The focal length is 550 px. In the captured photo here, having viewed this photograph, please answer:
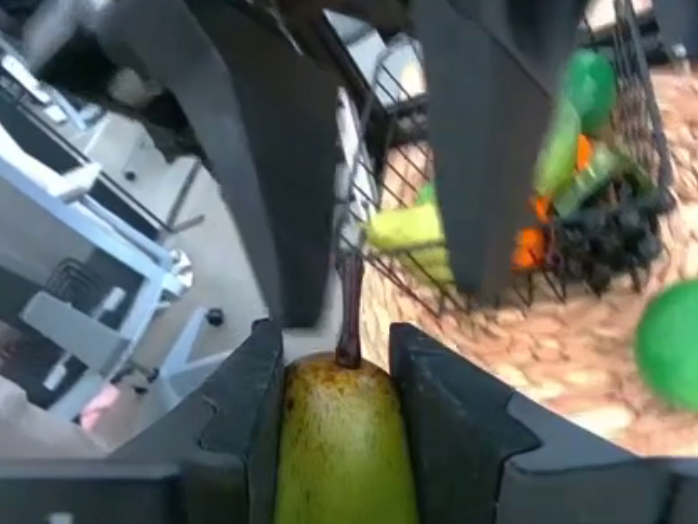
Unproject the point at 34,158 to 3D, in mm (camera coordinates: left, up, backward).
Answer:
(1280, 420, -2076)

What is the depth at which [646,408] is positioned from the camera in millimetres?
374

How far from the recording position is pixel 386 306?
527 millimetres

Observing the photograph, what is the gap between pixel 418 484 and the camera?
3.56 inches

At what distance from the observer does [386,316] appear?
1.708 ft

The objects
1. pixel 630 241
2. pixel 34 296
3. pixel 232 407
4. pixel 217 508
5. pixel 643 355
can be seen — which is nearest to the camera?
pixel 217 508

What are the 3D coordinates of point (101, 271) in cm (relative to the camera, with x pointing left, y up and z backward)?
(64.2, -2.4, -135.1)

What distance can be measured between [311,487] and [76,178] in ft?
4.947

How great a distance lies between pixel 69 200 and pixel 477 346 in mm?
1251

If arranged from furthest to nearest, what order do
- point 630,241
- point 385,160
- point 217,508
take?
point 385,160 > point 630,241 > point 217,508

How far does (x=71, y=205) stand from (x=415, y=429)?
142.3 centimetres

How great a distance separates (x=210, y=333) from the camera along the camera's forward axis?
1.968 meters

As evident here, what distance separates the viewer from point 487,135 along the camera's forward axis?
7.6 centimetres

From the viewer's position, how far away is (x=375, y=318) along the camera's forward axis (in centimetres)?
52.6

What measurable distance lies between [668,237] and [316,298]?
41.3 cm

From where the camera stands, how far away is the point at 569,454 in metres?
0.061

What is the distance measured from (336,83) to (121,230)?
144.3 cm

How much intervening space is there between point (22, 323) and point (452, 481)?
1.408 meters

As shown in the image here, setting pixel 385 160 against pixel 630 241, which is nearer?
pixel 630 241

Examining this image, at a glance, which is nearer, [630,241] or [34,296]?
[630,241]

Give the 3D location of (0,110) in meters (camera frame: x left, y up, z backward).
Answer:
(1.396, 0.610, -2.024)

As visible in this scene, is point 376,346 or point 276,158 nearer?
point 276,158

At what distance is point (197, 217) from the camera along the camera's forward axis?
8.718 feet
